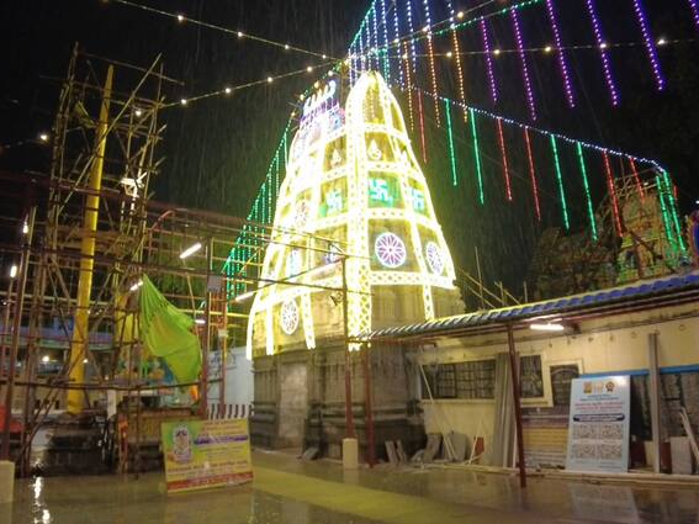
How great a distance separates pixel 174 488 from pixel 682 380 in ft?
32.8

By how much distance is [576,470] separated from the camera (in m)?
11.6

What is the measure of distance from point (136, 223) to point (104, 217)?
162 inches

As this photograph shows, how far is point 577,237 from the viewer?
30.0m

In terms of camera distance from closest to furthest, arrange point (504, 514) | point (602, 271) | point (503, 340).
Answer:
point (504, 514), point (503, 340), point (602, 271)

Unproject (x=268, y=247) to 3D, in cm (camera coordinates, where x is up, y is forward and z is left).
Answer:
(56, 2062, 309)

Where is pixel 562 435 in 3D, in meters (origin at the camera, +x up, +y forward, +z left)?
(-3.93, 12.72, -4.80)

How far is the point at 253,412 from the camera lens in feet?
67.7

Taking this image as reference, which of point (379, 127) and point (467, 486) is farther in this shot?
point (379, 127)

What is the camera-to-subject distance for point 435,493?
10190 mm

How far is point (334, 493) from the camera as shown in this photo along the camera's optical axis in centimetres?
1036

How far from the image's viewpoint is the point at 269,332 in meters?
19.8

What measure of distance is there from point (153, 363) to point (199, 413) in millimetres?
6125

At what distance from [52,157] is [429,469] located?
519 inches

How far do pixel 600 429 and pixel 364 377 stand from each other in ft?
21.7

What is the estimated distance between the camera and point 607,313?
38.8ft

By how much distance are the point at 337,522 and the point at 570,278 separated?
20483 mm

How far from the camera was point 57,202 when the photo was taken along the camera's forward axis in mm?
11452

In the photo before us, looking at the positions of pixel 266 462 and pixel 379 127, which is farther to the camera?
pixel 379 127

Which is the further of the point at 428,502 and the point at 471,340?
the point at 471,340

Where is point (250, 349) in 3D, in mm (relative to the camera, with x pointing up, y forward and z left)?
(-3338, 20766, 3779)

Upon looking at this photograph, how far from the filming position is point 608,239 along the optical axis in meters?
24.6

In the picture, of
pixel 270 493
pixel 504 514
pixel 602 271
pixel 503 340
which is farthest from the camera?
pixel 602 271
